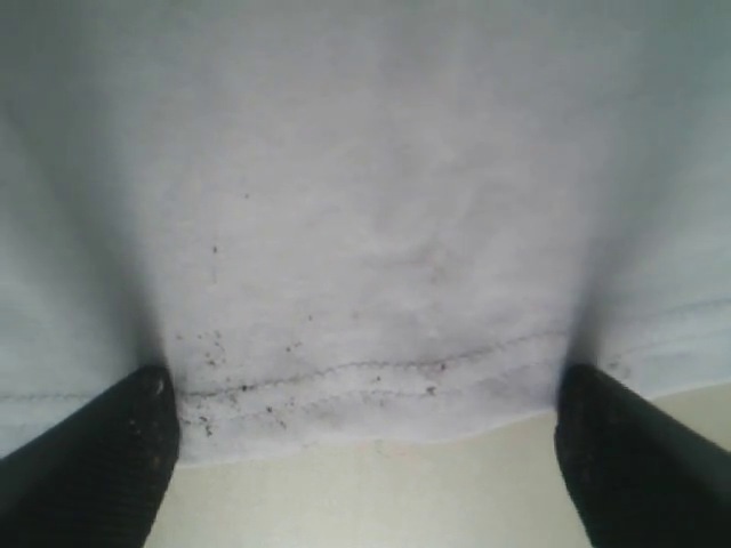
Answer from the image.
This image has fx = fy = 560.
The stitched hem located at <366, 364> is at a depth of 0.116 m.
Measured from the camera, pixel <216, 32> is 0.087 m away.
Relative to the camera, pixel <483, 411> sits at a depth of 0.110 m.
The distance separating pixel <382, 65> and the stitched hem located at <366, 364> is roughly 0.059 m.
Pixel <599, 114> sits 0.094 m from the camera.
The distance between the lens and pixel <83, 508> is 0.091 m.
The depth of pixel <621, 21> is 0.088 m.
